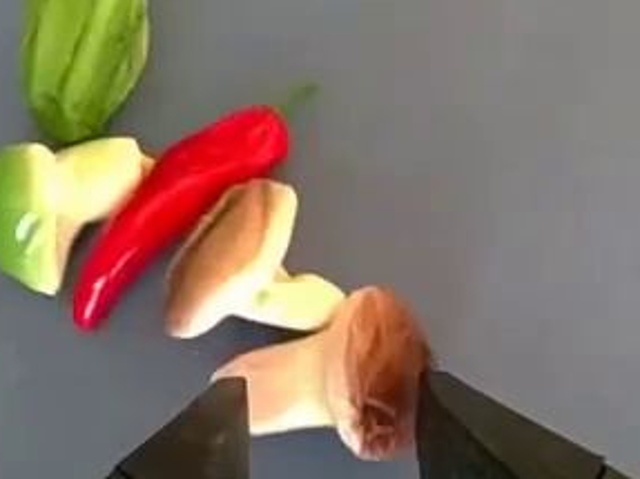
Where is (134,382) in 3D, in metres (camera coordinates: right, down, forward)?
(-0.034, 0.026, 0.130)

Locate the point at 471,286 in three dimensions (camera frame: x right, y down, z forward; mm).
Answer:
(27, 9, 135)

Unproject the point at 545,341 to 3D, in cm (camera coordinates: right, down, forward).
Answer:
(3.9, 1.8, 13.1)

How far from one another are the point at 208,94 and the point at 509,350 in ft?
0.26

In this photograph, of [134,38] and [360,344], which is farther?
[134,38]

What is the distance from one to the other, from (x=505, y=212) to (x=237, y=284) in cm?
5.4

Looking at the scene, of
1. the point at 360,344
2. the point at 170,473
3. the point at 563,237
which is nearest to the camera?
the point at 170,473

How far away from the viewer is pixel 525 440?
82 millimetres

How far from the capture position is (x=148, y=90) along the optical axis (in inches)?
6.01

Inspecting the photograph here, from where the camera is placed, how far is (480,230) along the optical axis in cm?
13.8

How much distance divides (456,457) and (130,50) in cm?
9.9

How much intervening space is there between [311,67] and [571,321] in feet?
0.23

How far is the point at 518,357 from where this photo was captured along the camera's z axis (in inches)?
5.11

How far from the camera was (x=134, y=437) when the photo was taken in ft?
0.42

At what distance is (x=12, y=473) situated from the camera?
0.12 m

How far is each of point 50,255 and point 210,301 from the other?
3.1cm

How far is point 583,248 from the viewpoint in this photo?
0.14 metres

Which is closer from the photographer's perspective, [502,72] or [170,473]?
[170,473]

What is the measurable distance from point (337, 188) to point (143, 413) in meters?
0.06

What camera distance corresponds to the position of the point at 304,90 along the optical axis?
15.1 cm

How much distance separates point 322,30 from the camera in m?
0.16

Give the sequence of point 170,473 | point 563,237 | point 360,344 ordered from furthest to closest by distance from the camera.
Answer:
point 563,237 > point 360,344 > point 170,473

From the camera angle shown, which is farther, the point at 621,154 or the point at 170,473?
the point at 621,154
